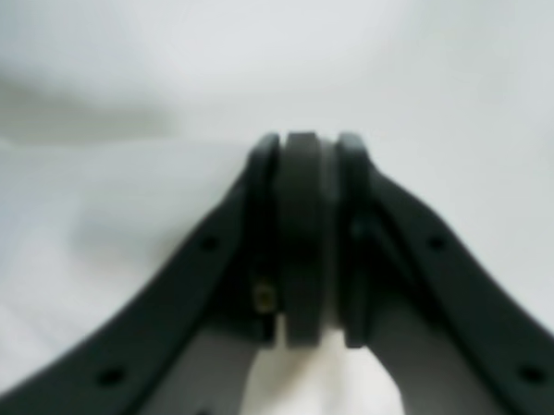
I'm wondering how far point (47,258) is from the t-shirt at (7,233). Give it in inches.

0.9

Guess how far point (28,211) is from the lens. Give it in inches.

10.0

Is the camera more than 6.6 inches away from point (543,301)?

yes

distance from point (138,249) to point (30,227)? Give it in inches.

2.0

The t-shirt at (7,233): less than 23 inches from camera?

yes

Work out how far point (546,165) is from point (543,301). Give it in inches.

3.1

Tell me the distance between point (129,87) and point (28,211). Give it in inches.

3.1

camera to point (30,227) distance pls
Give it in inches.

10.0

